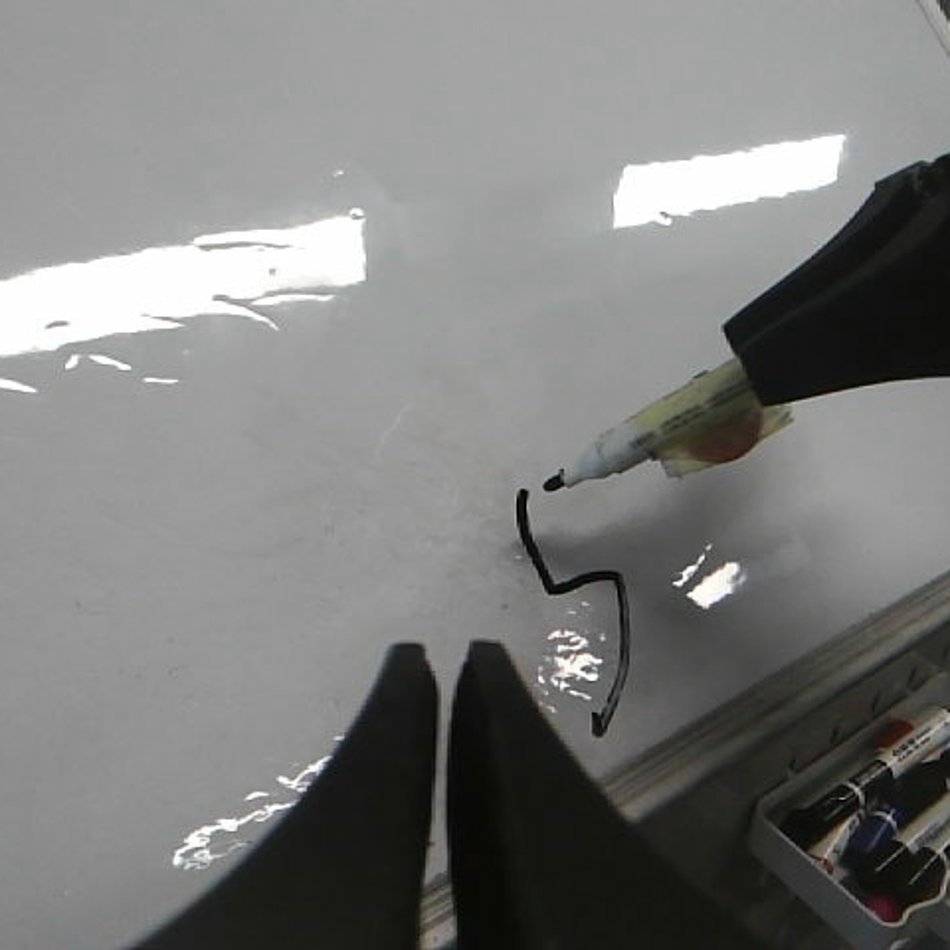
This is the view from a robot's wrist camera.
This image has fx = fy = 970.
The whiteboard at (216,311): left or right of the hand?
left
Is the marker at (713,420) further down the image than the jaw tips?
no
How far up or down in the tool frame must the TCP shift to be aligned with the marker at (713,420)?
down 36 mm
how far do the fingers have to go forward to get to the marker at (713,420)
~203 mm
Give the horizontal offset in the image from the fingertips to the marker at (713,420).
right 90 mm
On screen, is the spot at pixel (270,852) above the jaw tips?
no
